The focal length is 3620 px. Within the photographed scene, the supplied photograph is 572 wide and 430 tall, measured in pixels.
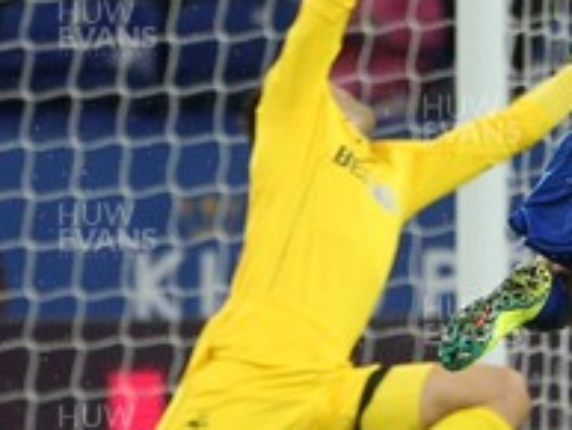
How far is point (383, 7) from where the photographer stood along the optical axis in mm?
12137

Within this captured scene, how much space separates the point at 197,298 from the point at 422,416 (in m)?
2.55

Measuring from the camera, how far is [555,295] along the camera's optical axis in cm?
780

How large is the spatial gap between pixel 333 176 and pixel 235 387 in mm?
611

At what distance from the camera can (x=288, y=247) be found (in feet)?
29.8

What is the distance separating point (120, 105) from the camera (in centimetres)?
1188

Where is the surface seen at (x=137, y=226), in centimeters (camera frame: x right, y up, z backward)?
(-47, -4, -1160)

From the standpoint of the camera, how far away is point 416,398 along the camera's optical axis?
913cm

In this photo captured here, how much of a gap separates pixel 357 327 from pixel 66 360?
1.82m

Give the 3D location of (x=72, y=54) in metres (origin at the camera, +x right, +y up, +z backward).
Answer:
(-0.72, 0.54, -12.22)

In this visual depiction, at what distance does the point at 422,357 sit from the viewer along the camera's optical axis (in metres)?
10.7

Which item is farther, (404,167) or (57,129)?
(57,129)

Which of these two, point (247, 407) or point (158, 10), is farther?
point (158, 10)

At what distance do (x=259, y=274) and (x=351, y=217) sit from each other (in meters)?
0.27

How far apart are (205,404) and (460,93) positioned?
160 cm

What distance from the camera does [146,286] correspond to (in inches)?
457

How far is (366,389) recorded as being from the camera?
9.14m

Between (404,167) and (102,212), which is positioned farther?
(102,212)

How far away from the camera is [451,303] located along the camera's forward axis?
10.9 m

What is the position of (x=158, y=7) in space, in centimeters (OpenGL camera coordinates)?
(-44, 71, -1245)

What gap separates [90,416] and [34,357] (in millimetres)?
244
